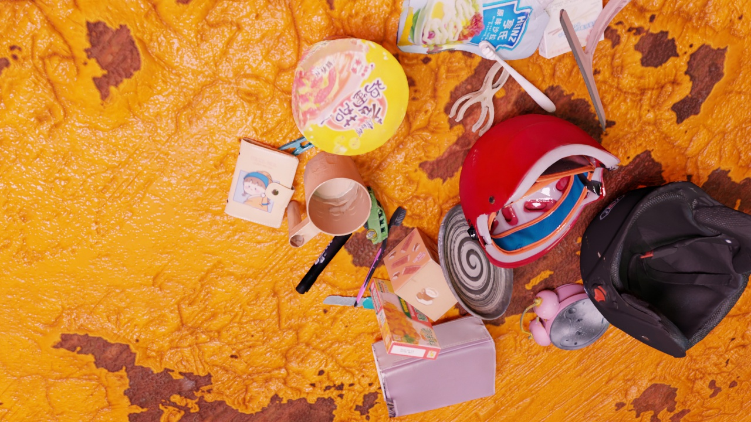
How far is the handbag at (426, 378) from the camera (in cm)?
93.2
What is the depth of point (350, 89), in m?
0.609
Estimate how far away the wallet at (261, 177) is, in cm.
74.6
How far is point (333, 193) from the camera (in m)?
0.692
